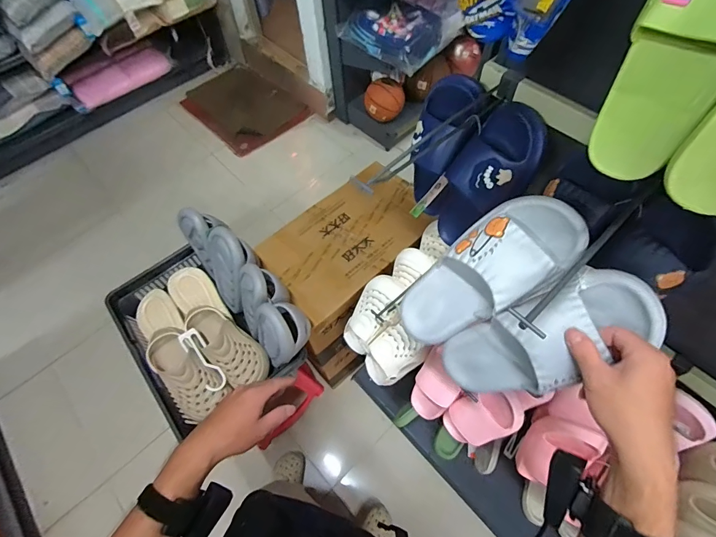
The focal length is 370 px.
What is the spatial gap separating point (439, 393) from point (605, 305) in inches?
17.78

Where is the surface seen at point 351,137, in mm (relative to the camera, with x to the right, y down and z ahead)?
(-44, -887, 2491)

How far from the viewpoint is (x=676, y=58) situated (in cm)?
30.0

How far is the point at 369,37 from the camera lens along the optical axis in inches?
70.38

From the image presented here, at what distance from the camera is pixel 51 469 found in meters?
1.50

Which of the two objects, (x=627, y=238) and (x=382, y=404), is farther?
(x=382, y=404)

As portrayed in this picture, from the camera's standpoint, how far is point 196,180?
6.408ft

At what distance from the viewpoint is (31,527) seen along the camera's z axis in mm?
1197

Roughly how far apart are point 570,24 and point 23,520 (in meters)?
1.94

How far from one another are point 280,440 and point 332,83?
77.63 inches

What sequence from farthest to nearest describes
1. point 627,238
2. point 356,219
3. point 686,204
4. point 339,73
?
point 339,73 > point 356,219 > point 627,238 > point 686,204

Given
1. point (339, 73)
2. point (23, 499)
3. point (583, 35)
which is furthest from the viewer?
point (339, 73)

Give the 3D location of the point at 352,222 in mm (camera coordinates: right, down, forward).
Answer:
(-16, -139, 1106)

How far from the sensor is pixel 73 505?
4.608 feet

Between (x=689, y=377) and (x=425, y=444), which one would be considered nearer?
(x=689, y=377)

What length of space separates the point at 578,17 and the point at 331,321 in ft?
2.55

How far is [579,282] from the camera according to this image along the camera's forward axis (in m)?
0.42

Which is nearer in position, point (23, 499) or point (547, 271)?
point (547, 271)

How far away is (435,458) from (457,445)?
93mm

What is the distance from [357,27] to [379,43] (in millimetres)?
221

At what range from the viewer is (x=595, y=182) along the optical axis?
1.737 feet

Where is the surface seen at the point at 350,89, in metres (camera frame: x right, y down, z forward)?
(-0.047, -1.100, 2.263)

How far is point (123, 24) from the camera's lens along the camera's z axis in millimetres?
2066
